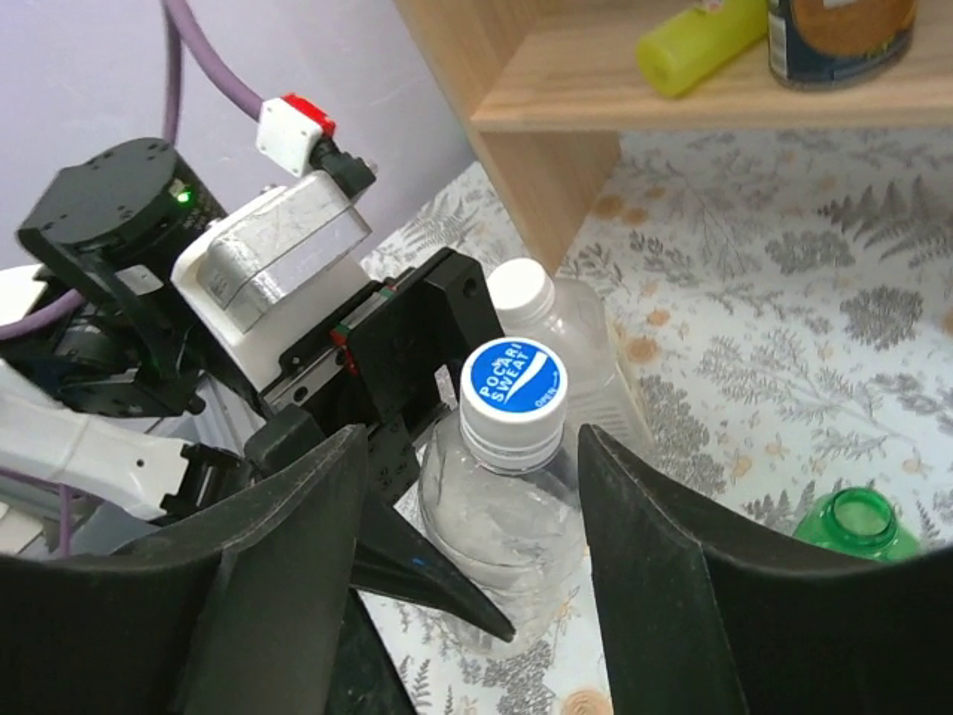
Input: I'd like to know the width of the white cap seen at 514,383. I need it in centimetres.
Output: 2.8cm
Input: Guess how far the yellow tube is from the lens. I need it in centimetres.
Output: 36.5cm
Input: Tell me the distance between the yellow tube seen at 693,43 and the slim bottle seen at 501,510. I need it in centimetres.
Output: 33.2cm
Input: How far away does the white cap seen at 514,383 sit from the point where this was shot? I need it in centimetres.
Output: 15.8cm
